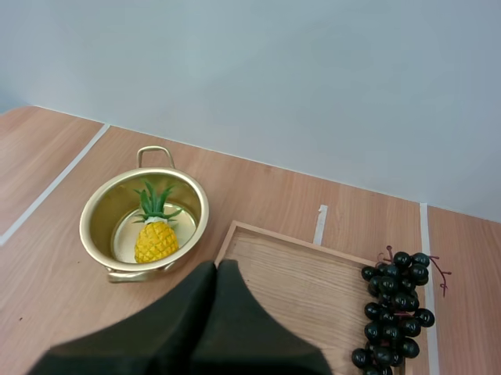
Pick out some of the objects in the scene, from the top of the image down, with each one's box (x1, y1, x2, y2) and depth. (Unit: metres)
1. gold metal pot: [80, 146, 209, 283]; 0.429 m
2. yellow toy pineapple: [135, 181, 182, 263]; 0.390 m
3. wooden tray: [216, 222, 374, 375]; 0.405 m
4. black grape bunch: [351, 246, 451, 375]; 0.349 m

